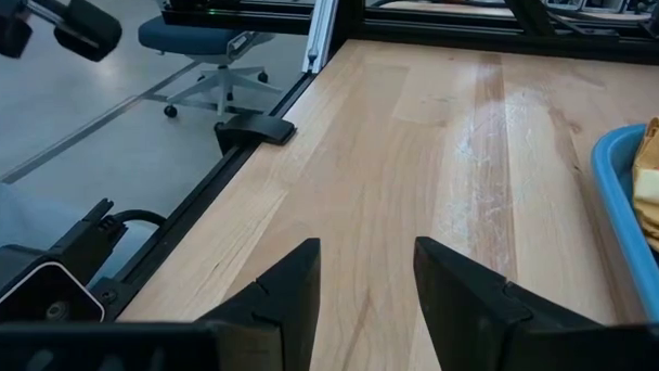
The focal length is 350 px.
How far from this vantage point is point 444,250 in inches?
3.71

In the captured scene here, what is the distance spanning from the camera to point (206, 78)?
198.4cm

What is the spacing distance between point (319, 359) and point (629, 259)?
149mm

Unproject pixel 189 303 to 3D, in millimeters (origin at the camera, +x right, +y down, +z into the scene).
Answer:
(-70, 59, 174)

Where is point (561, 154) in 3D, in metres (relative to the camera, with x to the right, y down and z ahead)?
(0.169, -0.023, 0.252)

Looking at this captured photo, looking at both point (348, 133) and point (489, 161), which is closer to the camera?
point (489, 161)

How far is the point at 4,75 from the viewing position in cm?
245.4

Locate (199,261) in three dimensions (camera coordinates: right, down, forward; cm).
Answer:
(-7.1, 4.2, 19.3)

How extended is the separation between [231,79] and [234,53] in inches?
10.08

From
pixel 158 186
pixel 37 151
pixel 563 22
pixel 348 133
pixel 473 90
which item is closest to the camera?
pixel 348 133

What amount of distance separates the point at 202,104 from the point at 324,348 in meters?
2.078

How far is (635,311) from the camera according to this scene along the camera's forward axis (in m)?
0.157

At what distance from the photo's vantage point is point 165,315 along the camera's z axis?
16.9cm

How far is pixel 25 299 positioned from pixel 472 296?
152mm

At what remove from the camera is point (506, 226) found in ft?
0.668

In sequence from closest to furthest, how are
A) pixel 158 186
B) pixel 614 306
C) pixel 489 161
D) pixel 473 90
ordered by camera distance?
pixel 614 306, pixel 489 161, pixel 473 90, pixel 158 186

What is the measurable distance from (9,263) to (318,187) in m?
0.156

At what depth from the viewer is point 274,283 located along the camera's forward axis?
0.240ft

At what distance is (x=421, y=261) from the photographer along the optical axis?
0.098 m

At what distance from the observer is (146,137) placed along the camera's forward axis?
5.918 feet

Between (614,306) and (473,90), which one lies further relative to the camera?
(473,90)

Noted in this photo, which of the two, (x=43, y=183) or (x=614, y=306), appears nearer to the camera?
(x=614, y=306)

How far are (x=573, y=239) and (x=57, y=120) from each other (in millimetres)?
2464
